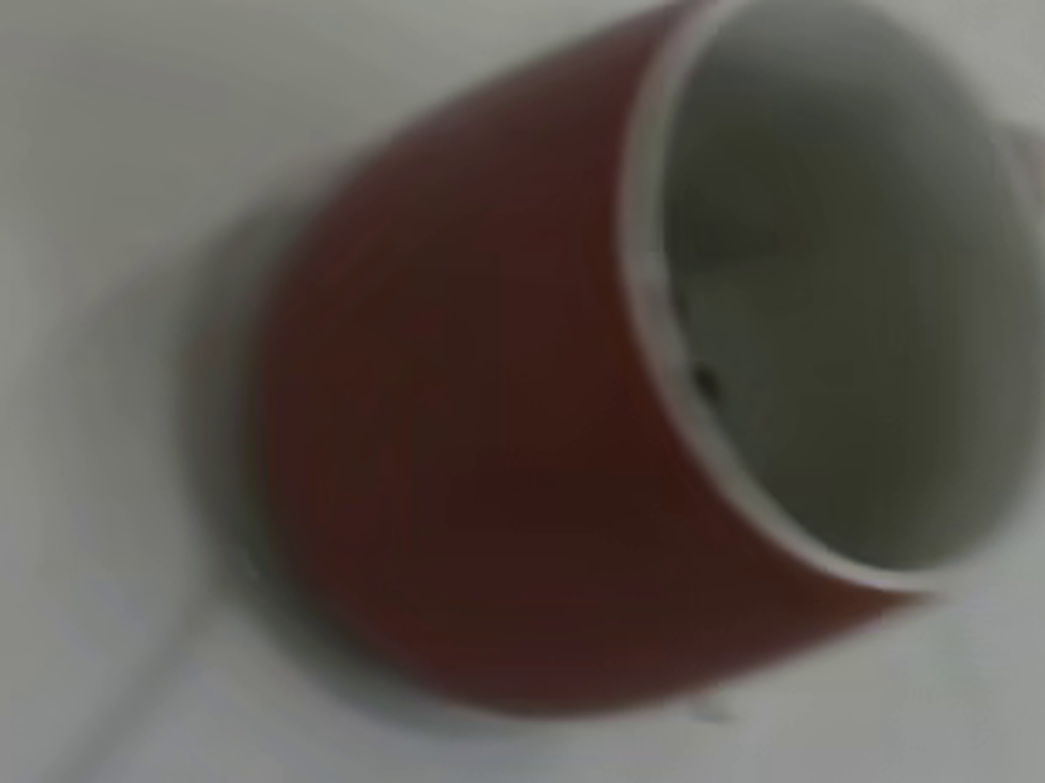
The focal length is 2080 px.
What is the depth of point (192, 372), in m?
0.30
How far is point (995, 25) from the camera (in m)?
0.44
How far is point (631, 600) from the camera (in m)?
0.26
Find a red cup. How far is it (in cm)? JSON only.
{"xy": [658, 355], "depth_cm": 23.1}
